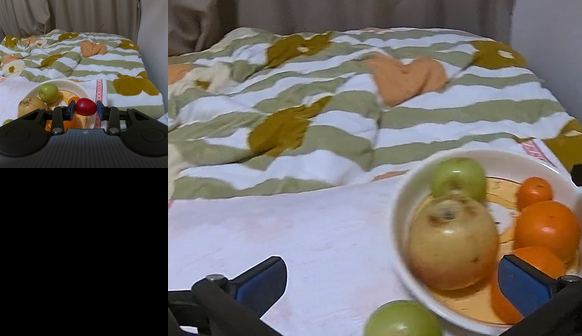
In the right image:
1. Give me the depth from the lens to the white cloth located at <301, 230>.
It's 31.2 centimetres away.
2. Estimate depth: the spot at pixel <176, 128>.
79.1 centimetres.
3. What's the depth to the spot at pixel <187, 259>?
About 28.5 centimetres from the camera.
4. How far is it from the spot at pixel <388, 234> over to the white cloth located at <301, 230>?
About 9.4 centimetres.
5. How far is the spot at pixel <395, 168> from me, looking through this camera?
Roughly 63.7 centimetres from the viewpoint.
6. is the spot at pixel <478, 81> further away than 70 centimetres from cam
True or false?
true
